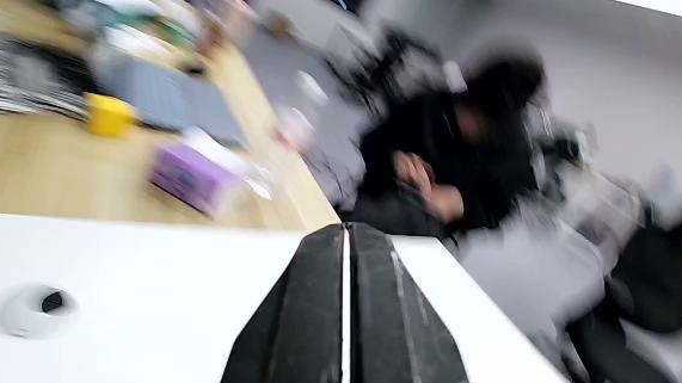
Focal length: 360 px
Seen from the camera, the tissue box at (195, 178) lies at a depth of 0.53 m.
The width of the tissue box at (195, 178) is 0.07 m.
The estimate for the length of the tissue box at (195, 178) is 0.13 m.
